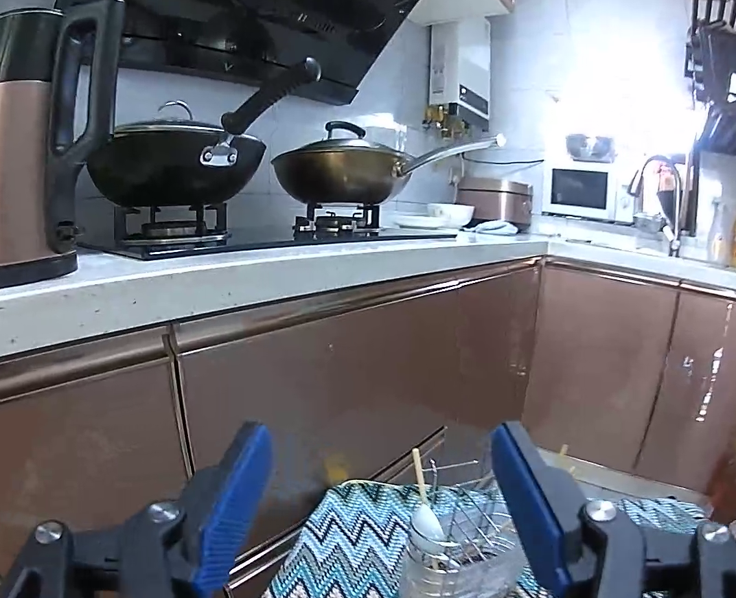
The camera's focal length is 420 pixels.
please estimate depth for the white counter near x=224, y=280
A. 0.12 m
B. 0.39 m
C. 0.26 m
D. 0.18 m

B

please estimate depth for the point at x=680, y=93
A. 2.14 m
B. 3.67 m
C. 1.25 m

C

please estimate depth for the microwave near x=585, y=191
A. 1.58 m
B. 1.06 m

A

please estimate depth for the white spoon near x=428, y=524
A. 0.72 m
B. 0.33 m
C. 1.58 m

B

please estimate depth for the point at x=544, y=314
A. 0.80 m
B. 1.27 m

B

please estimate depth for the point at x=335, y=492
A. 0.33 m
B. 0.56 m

B

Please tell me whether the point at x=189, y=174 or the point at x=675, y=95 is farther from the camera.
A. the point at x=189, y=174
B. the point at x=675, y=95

B

